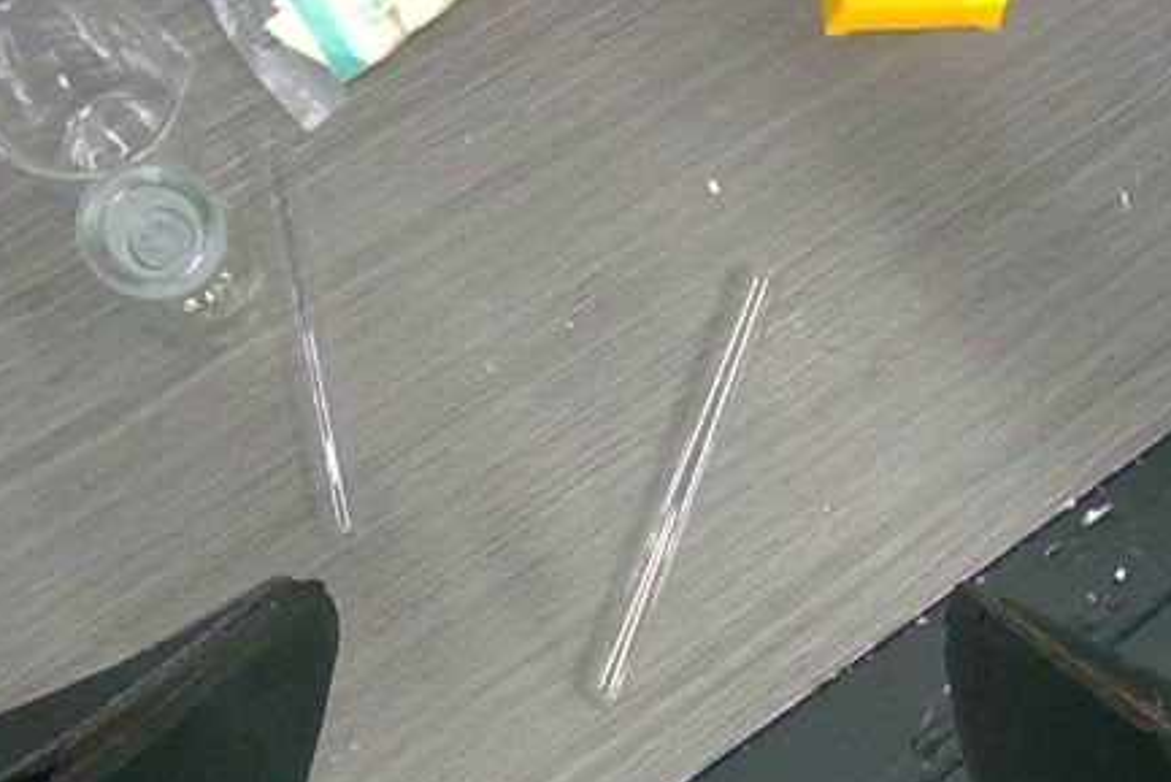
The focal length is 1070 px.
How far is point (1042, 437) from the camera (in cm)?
44.9
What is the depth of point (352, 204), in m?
0.39
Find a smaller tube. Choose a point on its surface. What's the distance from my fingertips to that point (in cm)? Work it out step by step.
Where the fingertips would meet: at (638, 604), depth ≈ 14.9 cm
Smaller tube: at (620, 623), depth ≈ 40.6 cm
Forward = object depth - fingertip depth = 40.6 - 14.9 = 25.7 cm
Right of the fingertips ≈ -1.3 cm
Down from the fingertips ≈ 3.9 cm
Straight-line distance = √(forward² + right² + down²) = √(25.7² + (-1.3)² + 3.9²) = 26.0 cm
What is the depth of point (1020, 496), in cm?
44.6
